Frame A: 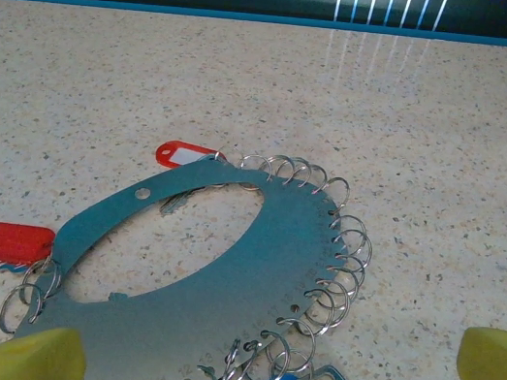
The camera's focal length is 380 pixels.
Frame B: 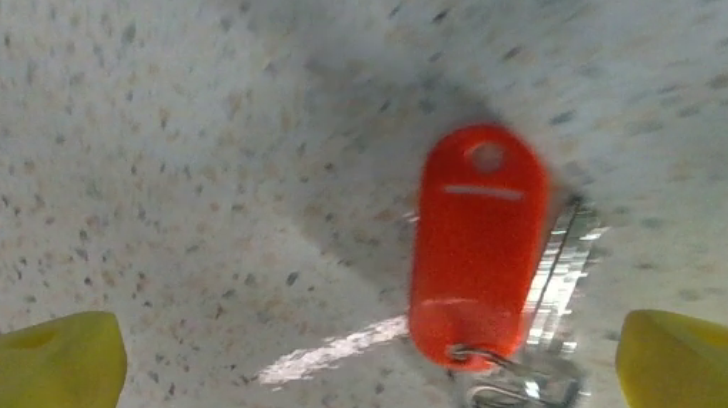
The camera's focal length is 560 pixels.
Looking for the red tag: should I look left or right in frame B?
right

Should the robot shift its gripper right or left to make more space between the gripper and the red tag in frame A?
right

